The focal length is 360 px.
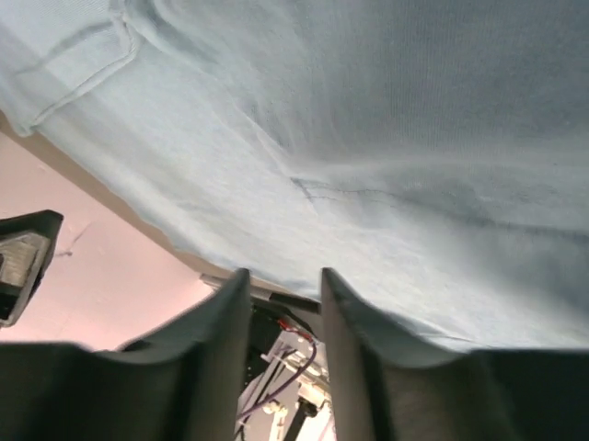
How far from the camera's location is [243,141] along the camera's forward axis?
177 mm

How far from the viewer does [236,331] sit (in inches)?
4.25

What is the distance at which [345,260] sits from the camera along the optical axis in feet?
0.776

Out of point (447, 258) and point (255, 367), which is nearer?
point (447, 258)

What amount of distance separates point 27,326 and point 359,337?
82.7cm

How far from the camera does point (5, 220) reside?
0.270 m

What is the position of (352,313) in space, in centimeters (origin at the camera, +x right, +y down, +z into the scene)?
(1.5, 2.4, 9.5)

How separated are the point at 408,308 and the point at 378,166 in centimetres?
14.4

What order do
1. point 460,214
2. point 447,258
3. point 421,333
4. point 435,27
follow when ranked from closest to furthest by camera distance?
point 435,27 → point 460,214 → point 447,258 → point 421,333

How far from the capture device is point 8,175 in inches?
26.32

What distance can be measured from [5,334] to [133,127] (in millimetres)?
673

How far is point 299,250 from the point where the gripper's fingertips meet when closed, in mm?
124

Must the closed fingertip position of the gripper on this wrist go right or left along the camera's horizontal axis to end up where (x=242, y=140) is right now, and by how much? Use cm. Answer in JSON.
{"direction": "left", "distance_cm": 2.2}

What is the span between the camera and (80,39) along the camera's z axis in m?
0.176

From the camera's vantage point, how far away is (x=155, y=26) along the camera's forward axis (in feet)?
0.447

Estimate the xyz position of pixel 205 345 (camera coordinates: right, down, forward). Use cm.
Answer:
(-1.8, 2.5, 7.2)

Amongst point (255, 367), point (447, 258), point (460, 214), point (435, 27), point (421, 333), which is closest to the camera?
point (435, 27)

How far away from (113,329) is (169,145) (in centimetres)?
67.5

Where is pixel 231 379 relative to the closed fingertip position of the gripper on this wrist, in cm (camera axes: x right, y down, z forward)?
(-1.4, 2.4, -4.9)

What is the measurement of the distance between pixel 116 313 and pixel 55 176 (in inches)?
12.10

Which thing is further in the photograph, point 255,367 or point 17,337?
point 17,337

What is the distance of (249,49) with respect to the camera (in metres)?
0.120

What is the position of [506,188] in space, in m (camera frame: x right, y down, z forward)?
(0.066, -0.011, 0.110)

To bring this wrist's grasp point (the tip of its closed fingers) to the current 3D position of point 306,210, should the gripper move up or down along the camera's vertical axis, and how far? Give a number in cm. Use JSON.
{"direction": "up", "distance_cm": 2.7}

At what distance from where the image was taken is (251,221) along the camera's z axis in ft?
0.911

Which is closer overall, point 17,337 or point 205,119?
point 205,119

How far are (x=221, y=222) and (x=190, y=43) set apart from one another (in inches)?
8.10
